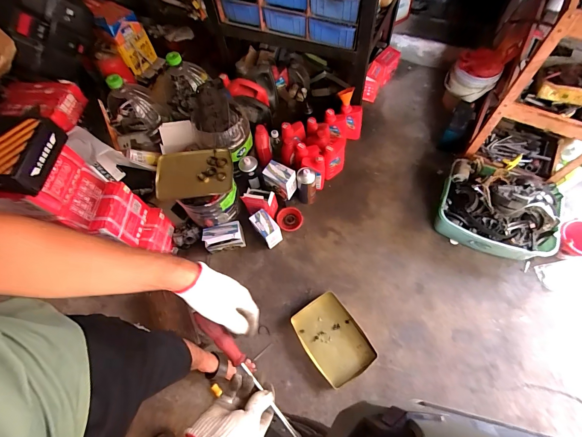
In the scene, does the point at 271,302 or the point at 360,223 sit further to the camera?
the point at 360,223

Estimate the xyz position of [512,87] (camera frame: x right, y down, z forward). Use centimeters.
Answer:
(76.8, -45.3, 104.1)

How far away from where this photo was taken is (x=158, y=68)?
1.678m

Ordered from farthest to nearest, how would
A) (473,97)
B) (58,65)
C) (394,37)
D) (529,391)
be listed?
(394,37) > (473,97) > (58,65) > (529,391)

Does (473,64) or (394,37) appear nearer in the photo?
(473,64)

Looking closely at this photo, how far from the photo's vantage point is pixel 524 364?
1.153 m

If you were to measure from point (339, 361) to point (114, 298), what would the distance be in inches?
37.78

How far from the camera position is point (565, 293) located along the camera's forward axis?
1.252m

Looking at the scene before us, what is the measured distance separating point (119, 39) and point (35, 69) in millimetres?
401

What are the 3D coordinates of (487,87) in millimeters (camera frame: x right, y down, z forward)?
(973, -645, 1482)

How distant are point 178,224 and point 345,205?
81.4 centimetres

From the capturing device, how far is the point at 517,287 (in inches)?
50.59

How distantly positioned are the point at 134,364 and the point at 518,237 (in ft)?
4.445

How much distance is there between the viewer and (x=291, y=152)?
1405 millimetres

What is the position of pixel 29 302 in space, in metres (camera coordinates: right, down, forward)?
(-0.424, 0.136, 0.487)

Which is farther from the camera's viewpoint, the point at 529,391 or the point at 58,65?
the point at 58,65

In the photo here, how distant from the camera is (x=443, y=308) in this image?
1262 mm

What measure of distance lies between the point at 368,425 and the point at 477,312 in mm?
1071

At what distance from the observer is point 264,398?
456mm

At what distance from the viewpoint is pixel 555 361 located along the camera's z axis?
1149mm

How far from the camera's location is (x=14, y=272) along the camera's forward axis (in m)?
0.330

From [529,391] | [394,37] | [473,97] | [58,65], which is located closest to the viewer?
[529,391]

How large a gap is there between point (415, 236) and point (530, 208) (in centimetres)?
43.8
